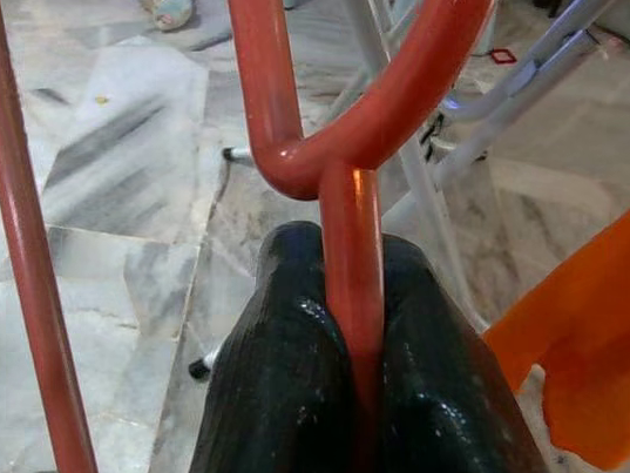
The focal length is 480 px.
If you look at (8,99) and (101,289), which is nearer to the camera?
(8,99)

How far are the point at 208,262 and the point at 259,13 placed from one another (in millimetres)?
852

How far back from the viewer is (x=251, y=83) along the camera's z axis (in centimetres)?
7.2

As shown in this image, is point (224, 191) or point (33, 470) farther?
point (224, 191)

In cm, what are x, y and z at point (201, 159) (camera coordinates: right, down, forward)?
(-25.7, -17.5, 106.0)

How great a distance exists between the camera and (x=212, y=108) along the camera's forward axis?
1.17 meters

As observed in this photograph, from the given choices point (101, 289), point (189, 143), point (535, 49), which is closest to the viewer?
point (535, 49)

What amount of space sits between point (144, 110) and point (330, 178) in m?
1.20

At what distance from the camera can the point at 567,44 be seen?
411mm

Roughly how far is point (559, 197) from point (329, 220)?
1.13m

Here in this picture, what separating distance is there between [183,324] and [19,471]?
0.30 meters

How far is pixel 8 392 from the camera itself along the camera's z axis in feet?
2.44

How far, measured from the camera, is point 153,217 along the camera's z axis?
950 mm

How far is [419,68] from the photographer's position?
56 millimetres

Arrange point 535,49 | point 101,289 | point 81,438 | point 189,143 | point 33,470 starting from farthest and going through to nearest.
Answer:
point 189,143 > point 101,289 > point 33,470 > point 535,49 > point 81,438

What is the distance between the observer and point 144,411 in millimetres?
738

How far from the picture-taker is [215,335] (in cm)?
81.4

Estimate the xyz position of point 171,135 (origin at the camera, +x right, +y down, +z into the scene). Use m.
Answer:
(-0.337, -0.238, 1.102)

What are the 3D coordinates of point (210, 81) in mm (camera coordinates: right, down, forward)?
(-278, -413, 1240)

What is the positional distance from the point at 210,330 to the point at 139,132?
0.55 m

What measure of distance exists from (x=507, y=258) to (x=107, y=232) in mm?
792

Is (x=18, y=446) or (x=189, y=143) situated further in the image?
(x=189, y=143)

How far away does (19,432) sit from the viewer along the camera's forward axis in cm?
71.0
